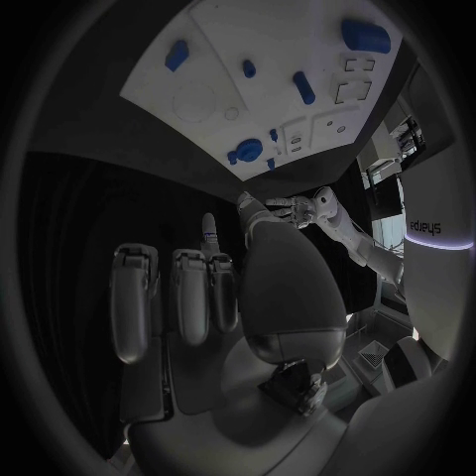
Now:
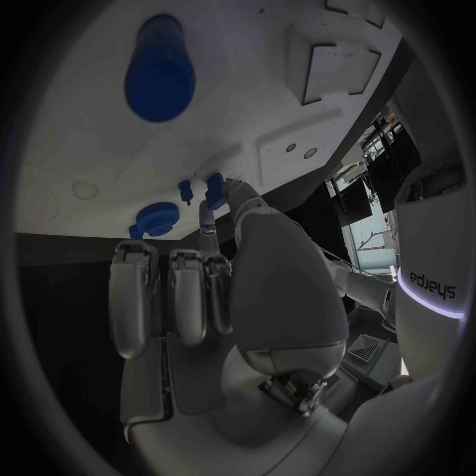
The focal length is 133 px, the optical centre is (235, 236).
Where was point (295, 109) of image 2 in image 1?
[332, 105]
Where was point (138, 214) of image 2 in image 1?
[239, 144]
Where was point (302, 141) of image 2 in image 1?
[336, 121]
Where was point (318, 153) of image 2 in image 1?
[346, 130]
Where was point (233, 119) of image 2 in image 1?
[305, 104]
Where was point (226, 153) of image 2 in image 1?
[298, 119]
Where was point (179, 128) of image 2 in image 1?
[284, 102]
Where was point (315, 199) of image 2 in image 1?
[349, 187]
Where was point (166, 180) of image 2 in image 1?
[265, 126]
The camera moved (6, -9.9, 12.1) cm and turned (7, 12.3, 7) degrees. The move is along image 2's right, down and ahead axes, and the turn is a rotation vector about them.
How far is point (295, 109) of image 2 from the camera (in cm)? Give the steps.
In image 1: (332, 105)
Lens distortion: too large to triangulate
Estimated depth ~ 9.4 cm
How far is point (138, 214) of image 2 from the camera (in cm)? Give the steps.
In image 1: (239, 144)
Lens distortion: too large to triangulate
Estimated depth ~ 14.1 cm
